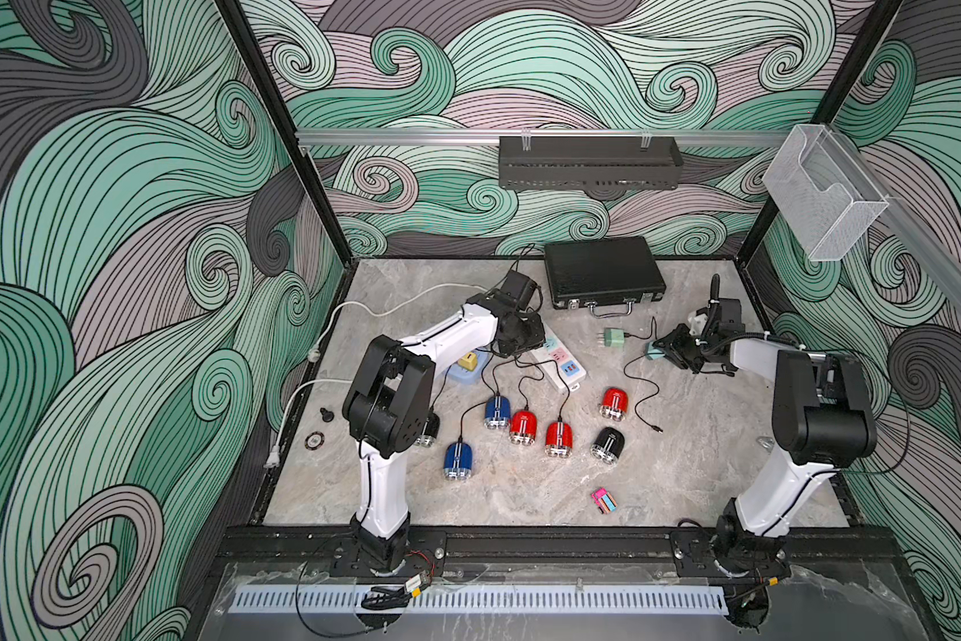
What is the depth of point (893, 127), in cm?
77.4
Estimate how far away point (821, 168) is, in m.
0.950
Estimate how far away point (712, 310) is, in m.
0.837
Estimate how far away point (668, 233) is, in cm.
122.9
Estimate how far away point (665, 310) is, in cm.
111.3
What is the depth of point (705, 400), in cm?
94.7
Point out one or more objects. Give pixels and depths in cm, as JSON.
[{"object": "green charger adapter", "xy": [610, 337], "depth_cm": 103.1}, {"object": "black shaver", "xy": [609, 443], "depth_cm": 85.3}, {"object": "blue shaver front", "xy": [457, 458], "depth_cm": 83.3}, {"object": "black base rail", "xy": [583, 553], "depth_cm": 76.3}, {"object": "black briefcase", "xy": [605, 287], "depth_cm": 107.1}, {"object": "white power cord", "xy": [312, 354], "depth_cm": 105.1}]
